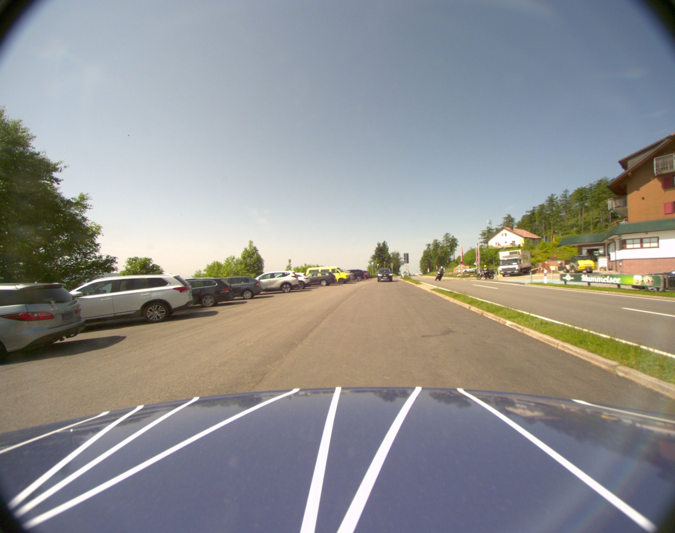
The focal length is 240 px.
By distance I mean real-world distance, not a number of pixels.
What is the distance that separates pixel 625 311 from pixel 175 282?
50.5 feet

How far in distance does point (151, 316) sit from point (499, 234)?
91800mm

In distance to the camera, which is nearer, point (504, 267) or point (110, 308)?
point (110, 308)

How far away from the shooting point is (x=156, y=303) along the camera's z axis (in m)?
8.04

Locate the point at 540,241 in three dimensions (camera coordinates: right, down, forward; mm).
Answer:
(65470, -8817, 76887)

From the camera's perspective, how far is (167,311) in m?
8.46

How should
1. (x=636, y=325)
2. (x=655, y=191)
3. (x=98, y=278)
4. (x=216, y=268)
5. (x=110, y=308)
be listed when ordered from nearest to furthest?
(x=636, y=325) → (x=110, y=308) → (x=98, y=278) → (x=216, y=268) → (x=655, y=191)

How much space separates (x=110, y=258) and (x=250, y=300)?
1007 centimetres

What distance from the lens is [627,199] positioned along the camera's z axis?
28890 mm

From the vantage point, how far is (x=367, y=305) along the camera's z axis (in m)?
10.5

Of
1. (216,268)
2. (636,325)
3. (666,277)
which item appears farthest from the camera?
(216,268)

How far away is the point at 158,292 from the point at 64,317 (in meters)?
2.73

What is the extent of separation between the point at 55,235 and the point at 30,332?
8.93m

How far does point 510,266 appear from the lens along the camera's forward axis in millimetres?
33378

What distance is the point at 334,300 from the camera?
1245 centimetres

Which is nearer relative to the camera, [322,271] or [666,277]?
[666,277]

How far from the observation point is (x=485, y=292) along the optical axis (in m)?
14.0

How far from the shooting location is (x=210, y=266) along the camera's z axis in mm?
22845

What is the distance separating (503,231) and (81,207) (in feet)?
304

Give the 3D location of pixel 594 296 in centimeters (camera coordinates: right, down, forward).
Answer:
(1254, 135, 1160)

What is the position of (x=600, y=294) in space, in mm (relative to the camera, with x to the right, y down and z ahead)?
(13574, 1339, 12286)

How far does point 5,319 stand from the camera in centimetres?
456

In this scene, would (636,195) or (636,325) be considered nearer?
(636,325)
